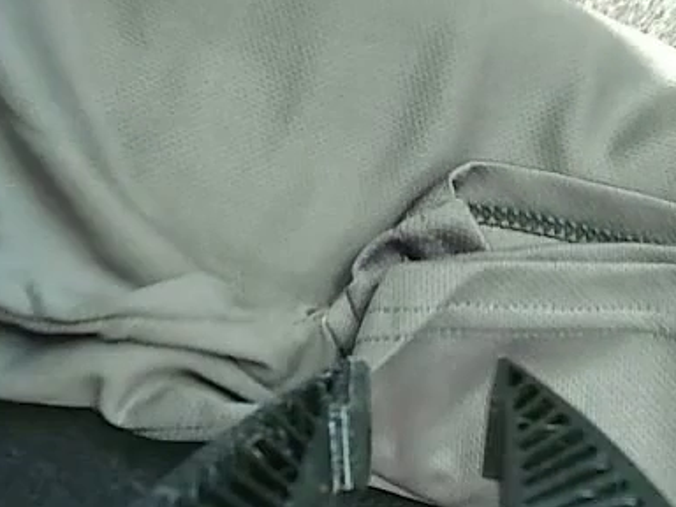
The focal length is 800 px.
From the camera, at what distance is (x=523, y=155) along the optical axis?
19.4cm

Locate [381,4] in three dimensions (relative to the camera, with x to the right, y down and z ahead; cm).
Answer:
(1.0, -5.8, 18.8)

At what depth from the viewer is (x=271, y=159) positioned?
19.3 centimetres

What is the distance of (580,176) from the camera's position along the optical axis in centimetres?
19.2

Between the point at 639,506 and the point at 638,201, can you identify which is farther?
the point at 638,201

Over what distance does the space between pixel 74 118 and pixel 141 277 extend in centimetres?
3.5

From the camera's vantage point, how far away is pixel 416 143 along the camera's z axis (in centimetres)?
19.4

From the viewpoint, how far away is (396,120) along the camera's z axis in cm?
19.3

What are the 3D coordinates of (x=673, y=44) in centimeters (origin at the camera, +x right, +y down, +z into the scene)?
(8.6, -5.4, 20.2)

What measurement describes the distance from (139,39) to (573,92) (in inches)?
4.03

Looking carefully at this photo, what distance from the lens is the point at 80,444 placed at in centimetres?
21.1

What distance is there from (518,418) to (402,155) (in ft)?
0.340

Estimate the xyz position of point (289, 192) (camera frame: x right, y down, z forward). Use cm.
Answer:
(-1.2, -1.5, 19.4)

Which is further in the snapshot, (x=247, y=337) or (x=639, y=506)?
(x=247, y=337)

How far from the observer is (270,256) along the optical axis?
174mm

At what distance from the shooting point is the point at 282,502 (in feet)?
0.287

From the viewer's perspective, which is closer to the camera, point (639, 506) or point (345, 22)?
point (639, 506)

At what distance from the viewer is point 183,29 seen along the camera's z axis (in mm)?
188

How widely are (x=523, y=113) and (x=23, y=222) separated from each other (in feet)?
0.378

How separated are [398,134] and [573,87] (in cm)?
4.4
